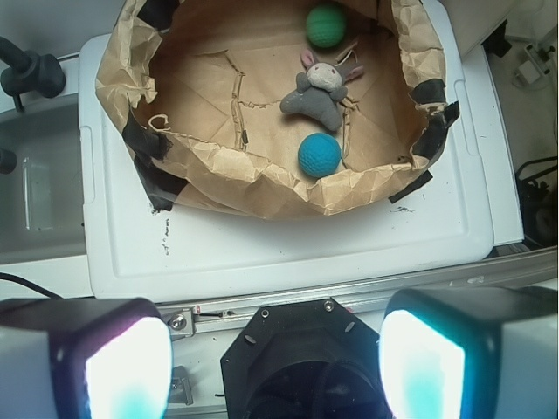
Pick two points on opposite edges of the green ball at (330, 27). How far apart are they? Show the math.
Real size ≈ 4.1 cm
Endpoints: (306, 27), (346, 27)
Apparent size = 346 - 306 = 40 px
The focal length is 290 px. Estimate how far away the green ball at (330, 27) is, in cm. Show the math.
Depth = focal length × real size / apparent size = 290 × 4.1 / 40 = 29.7 cm
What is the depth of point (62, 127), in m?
0.320
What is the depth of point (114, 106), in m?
0.203
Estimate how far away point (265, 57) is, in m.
0.304
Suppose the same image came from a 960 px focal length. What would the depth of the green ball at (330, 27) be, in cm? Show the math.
Depth = focal length × real size / apparent size = 960 × 4.1 / 40 = 98.4 cm
